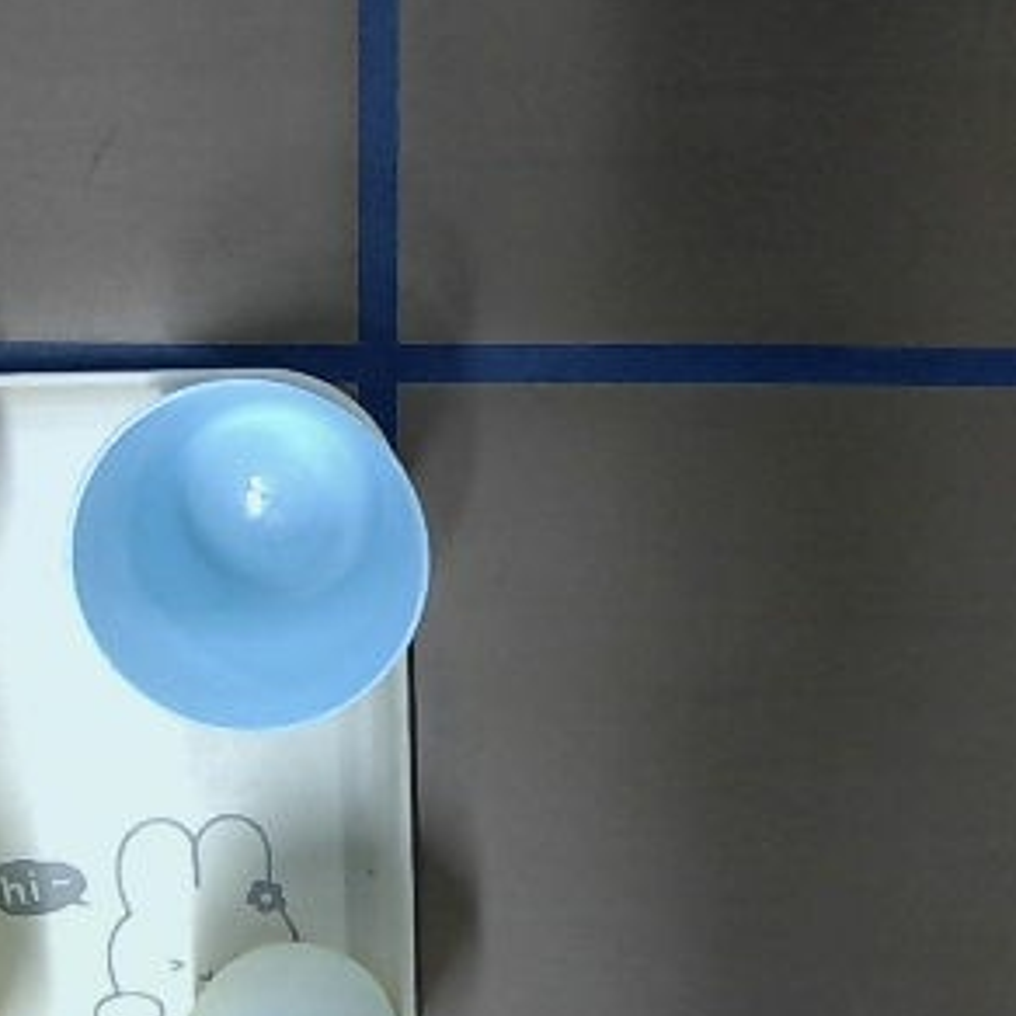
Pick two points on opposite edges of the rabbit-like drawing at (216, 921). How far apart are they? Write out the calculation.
Real size ≈ 4.8 cm
Endpoints: (115, 927), (289, 918)
Apparent size = √((289 − 115)² + (927 − 918)²) = 174 px
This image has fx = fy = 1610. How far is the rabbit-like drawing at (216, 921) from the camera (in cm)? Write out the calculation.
Distance = focal length × real size / apparent size = 1610 × 4.8 / 174 = 44.4 cm
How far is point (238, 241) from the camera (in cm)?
41.1
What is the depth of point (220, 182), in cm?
40.8
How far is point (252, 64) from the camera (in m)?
0.402
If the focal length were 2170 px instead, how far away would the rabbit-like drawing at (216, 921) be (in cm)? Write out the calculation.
Distance = focal length × real size / apparent size = 2170 × 4.8 / 174 = 59.9 cm
